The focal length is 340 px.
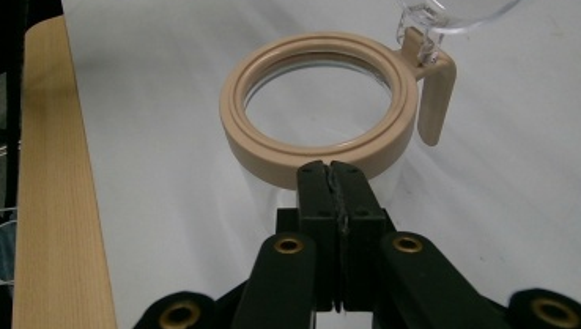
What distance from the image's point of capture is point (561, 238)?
18.1cm

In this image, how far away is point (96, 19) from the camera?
1.198 ft

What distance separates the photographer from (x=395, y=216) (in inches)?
7.85

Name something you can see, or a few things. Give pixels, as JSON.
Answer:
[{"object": "beige ring", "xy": [321, 101]}]

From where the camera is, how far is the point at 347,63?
0.522 feet

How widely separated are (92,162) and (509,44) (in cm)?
34.0

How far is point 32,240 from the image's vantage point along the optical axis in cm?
22.1

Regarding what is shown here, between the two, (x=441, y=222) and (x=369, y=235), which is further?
(x=441, y=222)

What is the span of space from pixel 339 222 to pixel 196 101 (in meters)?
0.23

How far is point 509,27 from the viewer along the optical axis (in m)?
0.29

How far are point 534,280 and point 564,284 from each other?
0.01 meters

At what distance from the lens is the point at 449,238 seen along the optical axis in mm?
188

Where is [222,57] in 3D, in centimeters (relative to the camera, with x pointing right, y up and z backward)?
(-6.0, 9.6, -30.8)

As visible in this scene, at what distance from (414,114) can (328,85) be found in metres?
0.15

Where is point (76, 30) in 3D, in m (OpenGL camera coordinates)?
(-0.222, 0.139, -0.357)

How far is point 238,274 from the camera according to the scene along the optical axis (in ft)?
0.63

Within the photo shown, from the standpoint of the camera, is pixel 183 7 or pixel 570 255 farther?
pixel 183 7

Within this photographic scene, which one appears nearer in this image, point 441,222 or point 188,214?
point 441,222
